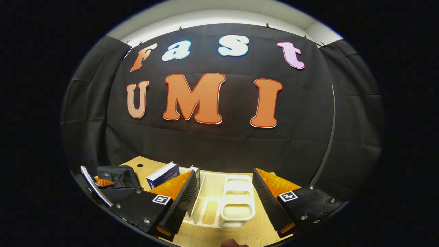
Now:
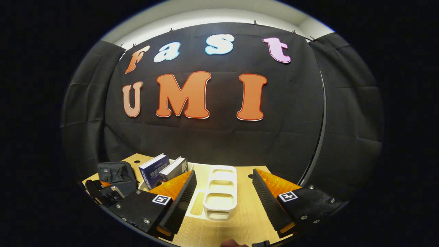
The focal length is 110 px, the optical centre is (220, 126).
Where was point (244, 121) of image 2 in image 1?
[258, 128]
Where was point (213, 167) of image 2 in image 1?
[227, 177]
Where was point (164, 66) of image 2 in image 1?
[174, 66]
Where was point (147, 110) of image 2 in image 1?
[153, 111]
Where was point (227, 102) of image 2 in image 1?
[241, 108]
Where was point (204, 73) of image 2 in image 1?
[217, 75]
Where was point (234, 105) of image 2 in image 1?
[248, 111]
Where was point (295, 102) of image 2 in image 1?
[307, 109]
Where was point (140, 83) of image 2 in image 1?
[146, 82]
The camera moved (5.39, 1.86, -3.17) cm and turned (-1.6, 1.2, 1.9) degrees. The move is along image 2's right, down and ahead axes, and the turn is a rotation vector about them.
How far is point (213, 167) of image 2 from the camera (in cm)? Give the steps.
Same point in image 1: (227, 177)
Lens distortion: too large to triangulate
Estimated depth ≈ 38.9 cm
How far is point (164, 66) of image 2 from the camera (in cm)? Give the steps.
Same point in image 1: (174, 66)
Lens distortion: too large to triangulate
Estimated depth ≈ 55.2 cm
